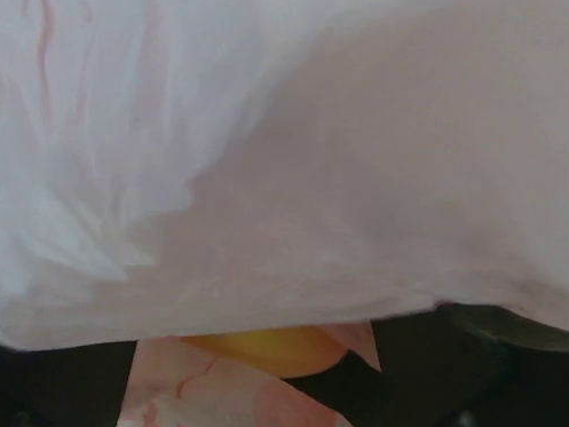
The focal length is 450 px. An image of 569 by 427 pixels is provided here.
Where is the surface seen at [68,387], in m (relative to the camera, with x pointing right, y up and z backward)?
(-0.042, -0.034, -0.088)

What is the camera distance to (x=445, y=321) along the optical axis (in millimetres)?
83

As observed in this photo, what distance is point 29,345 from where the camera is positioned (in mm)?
74

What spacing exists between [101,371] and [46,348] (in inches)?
1.11

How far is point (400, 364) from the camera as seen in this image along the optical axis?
0.350 ft

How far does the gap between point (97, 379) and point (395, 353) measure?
6.9 centimetres

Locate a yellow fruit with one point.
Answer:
[270,348]

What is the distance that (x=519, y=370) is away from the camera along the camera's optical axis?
5.6 cm

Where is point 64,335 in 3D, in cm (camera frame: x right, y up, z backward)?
(-4.2, -2.4, -8.6)

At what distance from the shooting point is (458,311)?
9.0cm

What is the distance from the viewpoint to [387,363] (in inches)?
4.66

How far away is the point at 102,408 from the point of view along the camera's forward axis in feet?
0.346

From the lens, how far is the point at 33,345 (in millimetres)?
75
